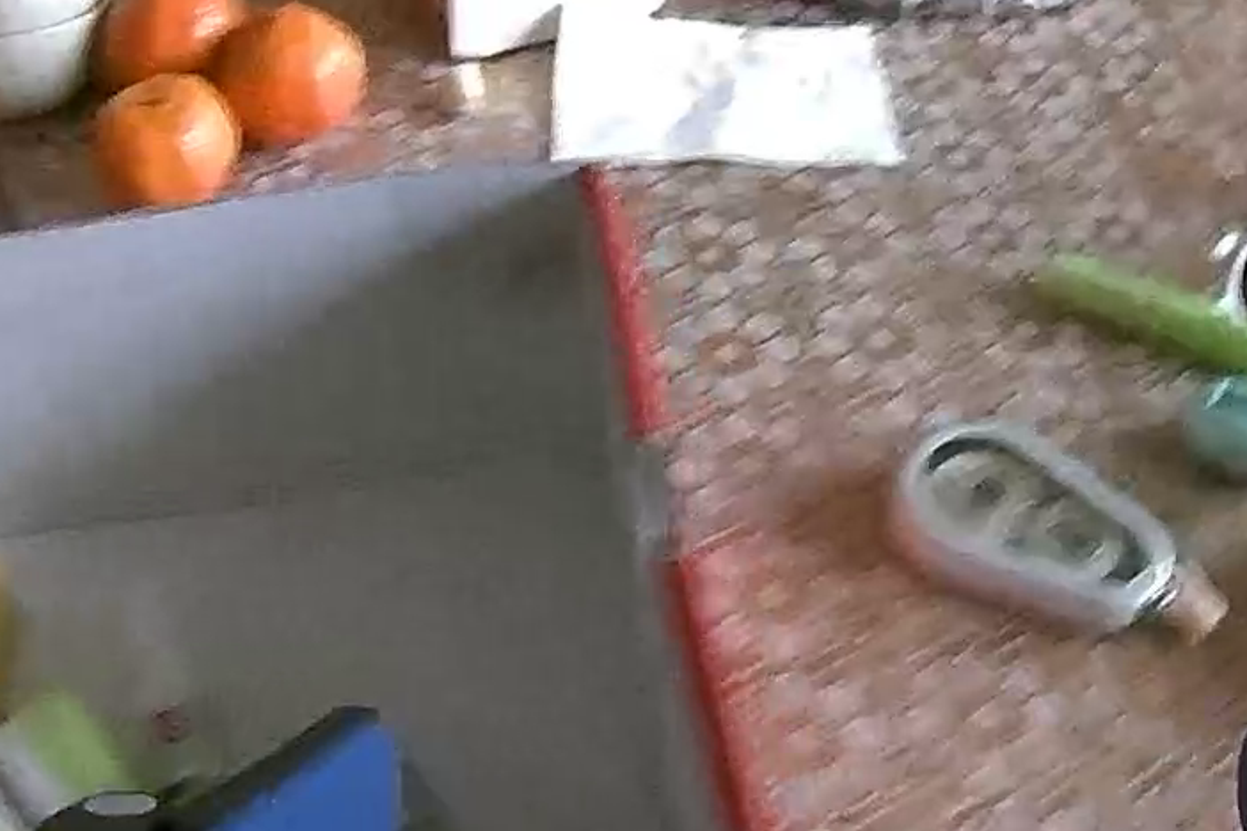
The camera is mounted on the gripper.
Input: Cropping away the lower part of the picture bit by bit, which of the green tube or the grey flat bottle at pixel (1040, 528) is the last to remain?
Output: The green tube.
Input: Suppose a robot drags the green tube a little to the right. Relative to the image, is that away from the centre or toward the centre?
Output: Away from the centre.
